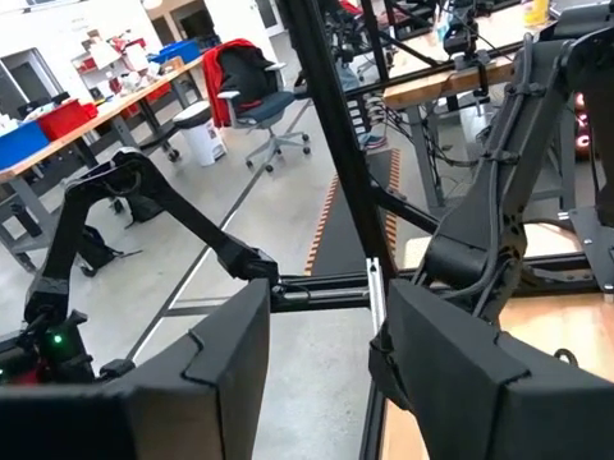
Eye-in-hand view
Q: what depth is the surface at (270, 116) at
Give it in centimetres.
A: It's roughly 350.1 centimetres from the lens.
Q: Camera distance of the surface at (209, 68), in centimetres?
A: Somewhere near 346.6 centimetres.
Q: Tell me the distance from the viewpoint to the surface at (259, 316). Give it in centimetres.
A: It's about 8.5 centimetres away.
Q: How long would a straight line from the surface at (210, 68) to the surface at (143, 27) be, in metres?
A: My estimate is 2.766 metres.
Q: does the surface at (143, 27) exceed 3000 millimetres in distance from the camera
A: Yes
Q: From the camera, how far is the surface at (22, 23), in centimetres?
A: Its depth is about 488.1 centimetres.
